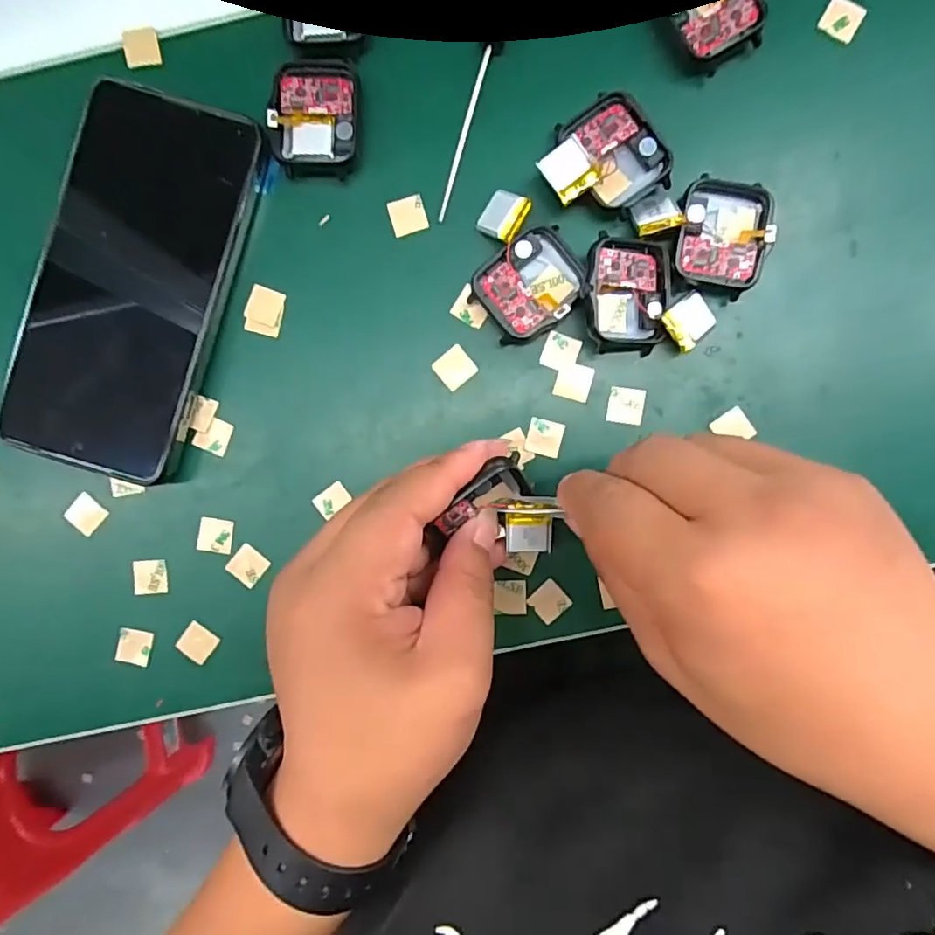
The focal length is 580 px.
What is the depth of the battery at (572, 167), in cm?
23.8
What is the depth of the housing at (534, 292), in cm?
24.7
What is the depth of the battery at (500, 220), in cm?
24.5
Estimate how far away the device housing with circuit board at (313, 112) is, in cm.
24.7
